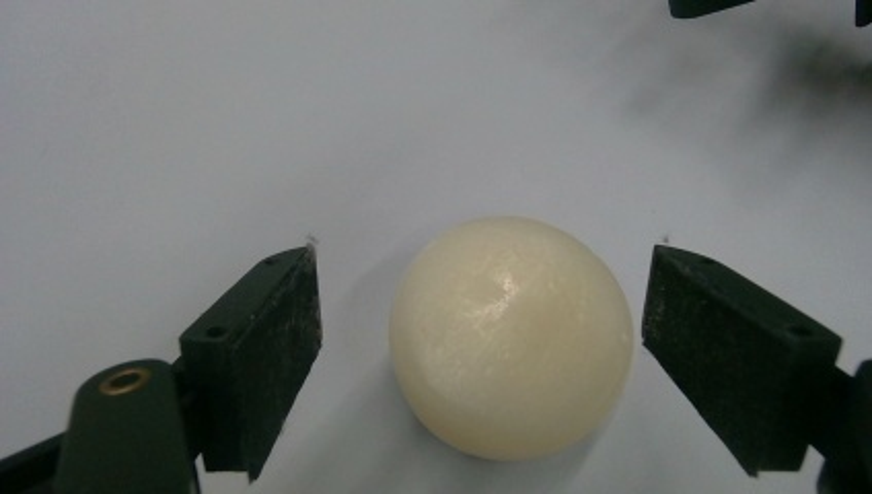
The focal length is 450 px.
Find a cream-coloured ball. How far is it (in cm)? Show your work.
Pixel: (511, 336)
Edge pixels: (512, 217), (512, 460)
Span in the image = 460 - 217 = 243 px
Actual span ~ 6.6 cm
Distance = focal length * actual span / span in the image = 450 * 6.6 / 243 = 12.2 cm
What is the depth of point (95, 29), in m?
0.23
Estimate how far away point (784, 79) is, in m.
0.23
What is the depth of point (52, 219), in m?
0.17
